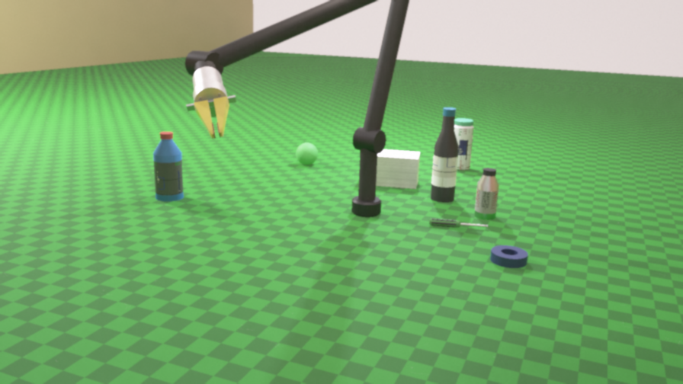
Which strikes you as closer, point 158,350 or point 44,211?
point 158,350

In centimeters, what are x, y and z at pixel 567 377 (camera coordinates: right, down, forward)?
(29.7, 24.4, 80.7)

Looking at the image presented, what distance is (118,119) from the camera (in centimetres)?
248.8

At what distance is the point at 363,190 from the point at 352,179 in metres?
0.317

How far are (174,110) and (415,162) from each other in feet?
4.840

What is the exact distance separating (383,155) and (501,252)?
549mm

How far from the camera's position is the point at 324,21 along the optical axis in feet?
4.283

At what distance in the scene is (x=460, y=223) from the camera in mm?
1349

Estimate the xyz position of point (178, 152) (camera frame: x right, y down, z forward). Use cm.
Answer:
(-38.8, -9.4, 146.3)

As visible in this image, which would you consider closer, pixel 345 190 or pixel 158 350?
pixel 158 350

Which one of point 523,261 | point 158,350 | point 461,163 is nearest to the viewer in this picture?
point 158,350

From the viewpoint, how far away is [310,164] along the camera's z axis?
184.6 cm

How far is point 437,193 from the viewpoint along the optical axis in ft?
5.019

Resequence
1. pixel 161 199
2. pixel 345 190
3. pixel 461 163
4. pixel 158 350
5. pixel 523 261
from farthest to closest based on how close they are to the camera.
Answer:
pixel 461 163
pixel 345 190
pixel 161 199
pixel 523 261
pixel 158 350

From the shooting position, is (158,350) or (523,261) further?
(523,261)

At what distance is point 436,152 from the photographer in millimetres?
1511

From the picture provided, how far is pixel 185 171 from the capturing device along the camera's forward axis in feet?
5.705

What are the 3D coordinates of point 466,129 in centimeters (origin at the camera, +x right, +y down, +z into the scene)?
(36.6, -18.5, 180.2)

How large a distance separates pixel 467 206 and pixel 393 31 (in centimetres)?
46.2

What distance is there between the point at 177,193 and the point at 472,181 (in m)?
0.808

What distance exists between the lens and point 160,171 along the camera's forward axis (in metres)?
1.452

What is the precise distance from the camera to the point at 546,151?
2.149 m

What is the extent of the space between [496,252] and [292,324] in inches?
17.92
